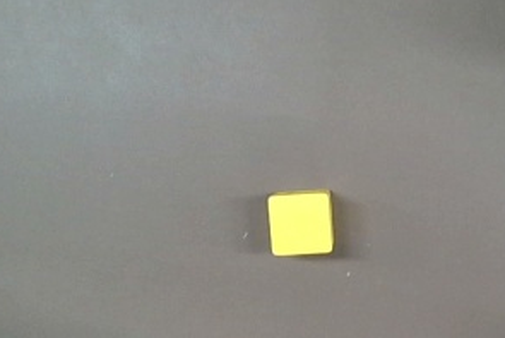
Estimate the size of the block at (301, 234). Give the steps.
Actual span ≈ 5.3 cm
Endpoints: (299, 192), (303, 257)
Span in the image = √((303 − 299)² + (257 − 192)²) = 65 px
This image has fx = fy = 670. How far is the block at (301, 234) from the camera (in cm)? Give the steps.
Depth = focal length × actual span ÷ span in the image = 670 × 5.3 ÷ 65 = 54.6 cm
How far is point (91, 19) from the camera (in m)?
0.569
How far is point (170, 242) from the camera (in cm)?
60.1
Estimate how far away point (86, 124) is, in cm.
58.5
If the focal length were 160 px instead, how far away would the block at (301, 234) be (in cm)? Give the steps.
Depth = focal length × actual span ÷ span in the image = 160 × 5.3 ÷ 65 = 13.0 cm
